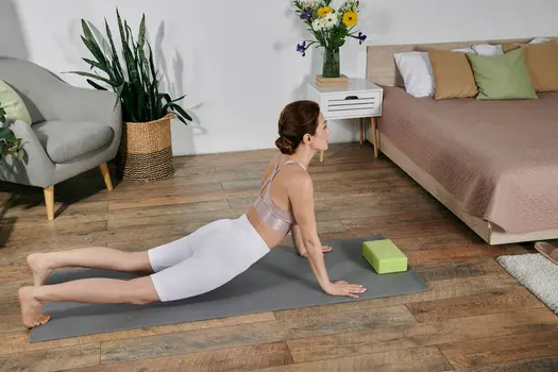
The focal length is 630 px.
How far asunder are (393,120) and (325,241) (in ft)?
4.31

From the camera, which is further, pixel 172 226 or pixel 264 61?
pixel 264 61

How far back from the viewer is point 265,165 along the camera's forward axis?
4393 mm

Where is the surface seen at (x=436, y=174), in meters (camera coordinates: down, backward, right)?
(-0.06, -3.51, 0.87)

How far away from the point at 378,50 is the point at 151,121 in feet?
5.87

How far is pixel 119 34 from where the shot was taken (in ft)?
14.2

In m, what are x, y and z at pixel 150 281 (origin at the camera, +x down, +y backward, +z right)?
(0.36, -2.42, -0.49)

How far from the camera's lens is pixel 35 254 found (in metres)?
2.55

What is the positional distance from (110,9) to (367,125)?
2.01 m

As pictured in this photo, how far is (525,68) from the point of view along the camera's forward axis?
432 cm

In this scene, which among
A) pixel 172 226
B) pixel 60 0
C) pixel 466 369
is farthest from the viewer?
pixel 60 0

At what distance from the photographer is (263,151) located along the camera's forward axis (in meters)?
4.71

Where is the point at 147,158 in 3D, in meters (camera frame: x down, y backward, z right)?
(-0.17, -4.03, -0.84)

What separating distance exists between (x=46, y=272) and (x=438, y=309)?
1605mm

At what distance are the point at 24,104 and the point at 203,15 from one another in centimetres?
134

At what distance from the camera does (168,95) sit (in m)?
4.10

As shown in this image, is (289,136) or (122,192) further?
(122,192)

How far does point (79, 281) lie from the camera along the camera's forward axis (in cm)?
238

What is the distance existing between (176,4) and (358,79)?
1.41m

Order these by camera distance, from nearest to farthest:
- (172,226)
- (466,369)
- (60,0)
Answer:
1. (466,369)
2. (172,226)
3. (60,0)

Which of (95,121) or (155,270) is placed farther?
(95,121)

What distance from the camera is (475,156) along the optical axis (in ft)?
10.4

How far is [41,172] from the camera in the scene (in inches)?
134
